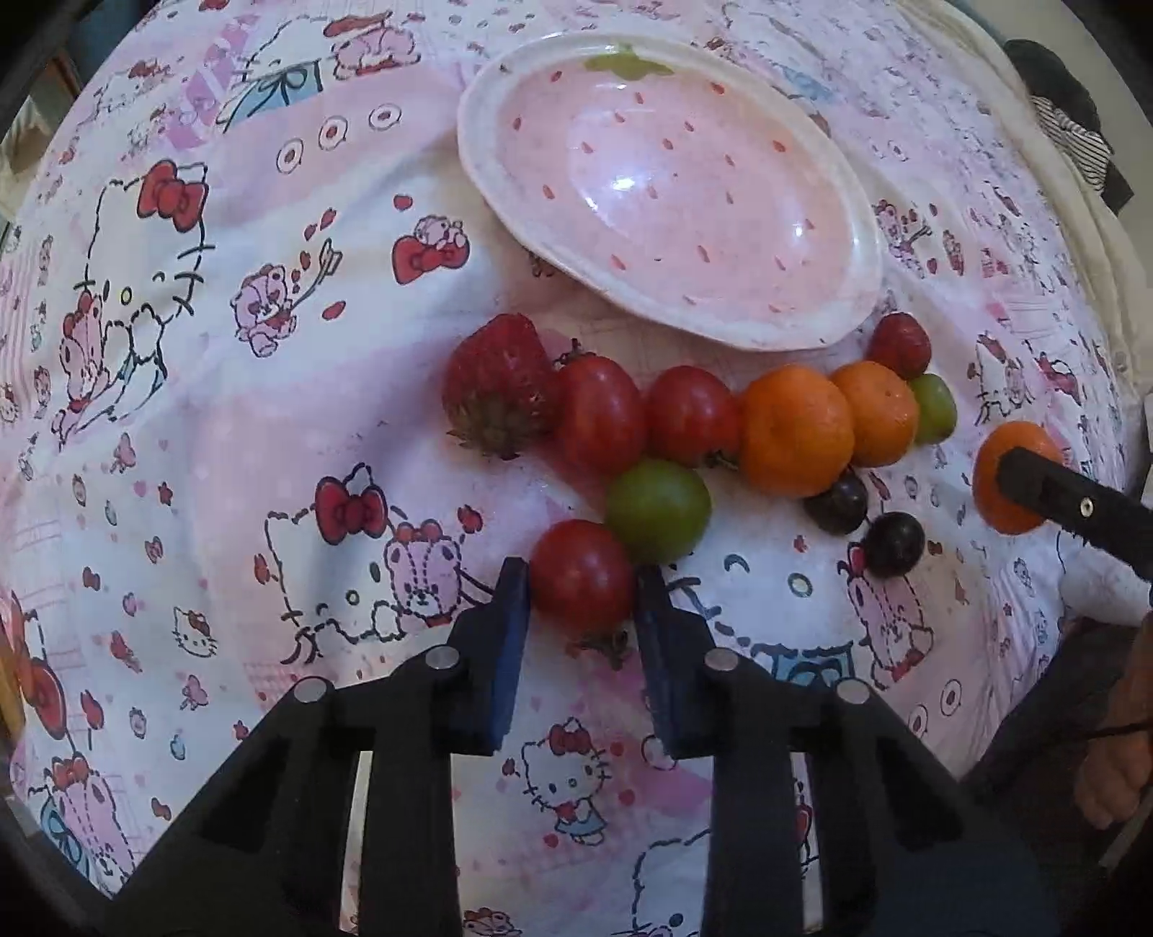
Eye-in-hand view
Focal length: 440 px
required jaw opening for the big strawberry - 33 mm
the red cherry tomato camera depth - 106 mm
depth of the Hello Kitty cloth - 99 mm
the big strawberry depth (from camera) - 112 mm
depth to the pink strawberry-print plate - 128 mm
